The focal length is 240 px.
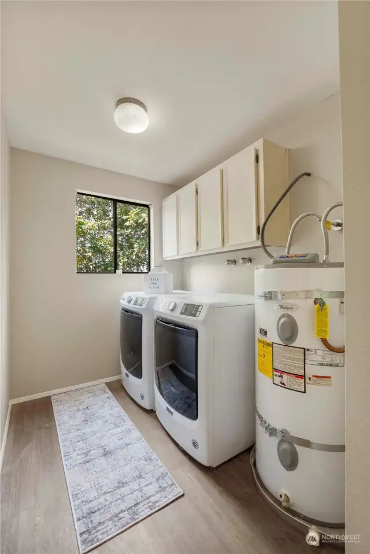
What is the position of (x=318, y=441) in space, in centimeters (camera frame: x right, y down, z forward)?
(64, 79, 113)

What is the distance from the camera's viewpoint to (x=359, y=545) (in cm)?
68

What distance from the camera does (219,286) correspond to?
8.87 feet

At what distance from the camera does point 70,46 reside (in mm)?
1321

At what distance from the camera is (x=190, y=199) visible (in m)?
2.63

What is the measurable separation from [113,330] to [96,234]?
1201 millimetres

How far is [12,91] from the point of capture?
1633 millimetres

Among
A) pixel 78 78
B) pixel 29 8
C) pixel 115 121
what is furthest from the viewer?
pixel 115 121

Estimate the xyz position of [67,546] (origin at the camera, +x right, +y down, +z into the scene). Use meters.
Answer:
(-0.53, 1.22, 1.07)

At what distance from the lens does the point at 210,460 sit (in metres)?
1.48

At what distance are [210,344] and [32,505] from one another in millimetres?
1280

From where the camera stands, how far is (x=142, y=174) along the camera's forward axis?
3.01m

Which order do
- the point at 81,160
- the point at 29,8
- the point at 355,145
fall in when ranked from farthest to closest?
1. the point at 81,160
2. the point at 29,8
3. the point at 355,145

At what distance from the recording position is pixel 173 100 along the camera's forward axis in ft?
5.65

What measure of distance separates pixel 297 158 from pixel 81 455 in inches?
109

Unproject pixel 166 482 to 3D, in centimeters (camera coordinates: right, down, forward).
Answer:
(-11, 122, 141)

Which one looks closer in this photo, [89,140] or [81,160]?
[89,140]

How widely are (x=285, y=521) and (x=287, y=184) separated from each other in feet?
7.14

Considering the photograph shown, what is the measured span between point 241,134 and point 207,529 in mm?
2735

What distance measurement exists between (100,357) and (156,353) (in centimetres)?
117

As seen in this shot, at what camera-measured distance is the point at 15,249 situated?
2.37 m

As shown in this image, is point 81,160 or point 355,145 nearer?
point 355,145

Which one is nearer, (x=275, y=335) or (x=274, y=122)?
(x=275, y=335)
